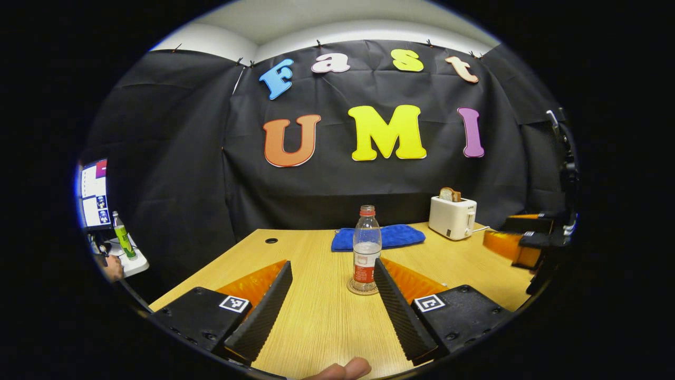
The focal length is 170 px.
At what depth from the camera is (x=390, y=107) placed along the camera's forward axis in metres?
0.655

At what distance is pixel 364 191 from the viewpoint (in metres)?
0.700

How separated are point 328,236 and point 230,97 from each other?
1.065 m

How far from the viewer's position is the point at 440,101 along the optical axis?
616 millimetres

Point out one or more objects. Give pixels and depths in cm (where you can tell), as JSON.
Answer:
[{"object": "bottle", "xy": [365, 247], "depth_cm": 30.0}, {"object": "table", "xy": [316, 327]}]

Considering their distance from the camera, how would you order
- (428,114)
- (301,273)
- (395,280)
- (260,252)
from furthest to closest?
(428,114), (260,252), (301,273), (395,280)

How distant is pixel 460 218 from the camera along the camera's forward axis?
46.5cm

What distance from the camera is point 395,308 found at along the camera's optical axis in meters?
0.078

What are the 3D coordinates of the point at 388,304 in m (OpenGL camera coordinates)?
(0.037, -0.088, -0.091)

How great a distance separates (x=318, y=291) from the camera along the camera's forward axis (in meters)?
0.315

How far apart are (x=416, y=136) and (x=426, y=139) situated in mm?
49

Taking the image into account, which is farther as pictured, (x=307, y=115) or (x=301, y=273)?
(x=307, y=115)

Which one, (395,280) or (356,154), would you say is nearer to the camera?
(395,280)

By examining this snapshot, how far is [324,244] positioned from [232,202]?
0.556 metres

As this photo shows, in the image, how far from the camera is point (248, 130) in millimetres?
752

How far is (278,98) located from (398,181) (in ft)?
2.640

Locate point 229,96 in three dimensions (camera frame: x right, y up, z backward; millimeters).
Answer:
(-652, 672, -709)

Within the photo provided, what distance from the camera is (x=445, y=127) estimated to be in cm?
62.3
